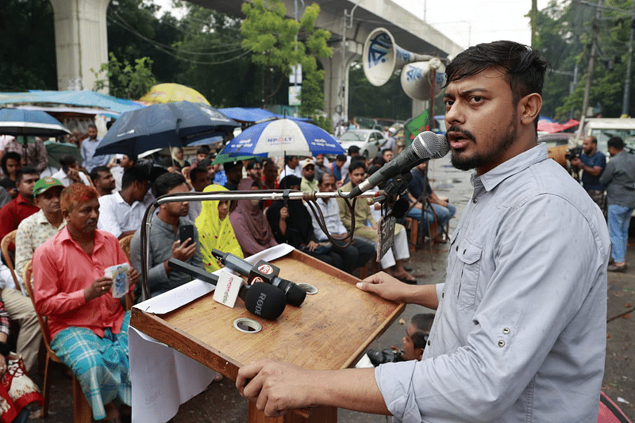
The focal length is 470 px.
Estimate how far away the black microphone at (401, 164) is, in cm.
148.6
